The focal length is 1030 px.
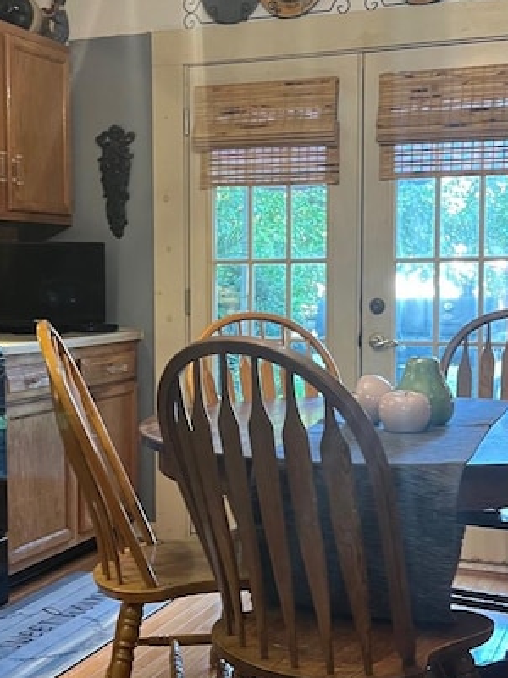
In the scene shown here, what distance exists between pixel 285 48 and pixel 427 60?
2.00ft

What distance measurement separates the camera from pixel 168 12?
460cm

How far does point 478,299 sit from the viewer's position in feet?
13.6

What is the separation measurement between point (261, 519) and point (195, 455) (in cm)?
18

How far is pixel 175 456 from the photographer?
185 cm

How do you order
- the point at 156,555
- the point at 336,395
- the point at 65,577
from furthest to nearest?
the point at 65,577
the point at 156,555
the point at 336,395

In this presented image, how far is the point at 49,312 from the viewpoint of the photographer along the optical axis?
442 centimetres

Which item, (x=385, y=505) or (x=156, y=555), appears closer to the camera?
(x=385, y=505)

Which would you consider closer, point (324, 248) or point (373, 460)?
point (373, 460)

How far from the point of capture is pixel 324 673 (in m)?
1.79

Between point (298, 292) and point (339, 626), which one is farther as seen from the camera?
point (298, 292)

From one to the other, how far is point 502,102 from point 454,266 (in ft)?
2.17

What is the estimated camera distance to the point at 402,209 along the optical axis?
424 centimetres

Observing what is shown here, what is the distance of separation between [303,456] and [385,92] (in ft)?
9.26

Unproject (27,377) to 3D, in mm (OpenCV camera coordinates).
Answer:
(-838, 142, 3801)

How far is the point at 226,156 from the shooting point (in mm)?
4510

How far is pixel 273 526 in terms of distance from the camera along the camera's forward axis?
1761 mm

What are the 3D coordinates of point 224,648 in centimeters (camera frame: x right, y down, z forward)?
(-6, 58, 192)

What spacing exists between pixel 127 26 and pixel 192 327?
54.9 inches

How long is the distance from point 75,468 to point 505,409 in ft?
3.77

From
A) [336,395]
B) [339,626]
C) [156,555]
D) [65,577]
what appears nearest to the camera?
[336,395]

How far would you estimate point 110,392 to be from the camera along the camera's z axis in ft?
14.5

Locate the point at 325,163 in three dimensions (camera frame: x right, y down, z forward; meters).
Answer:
(0.30, -0.73, 4.33)
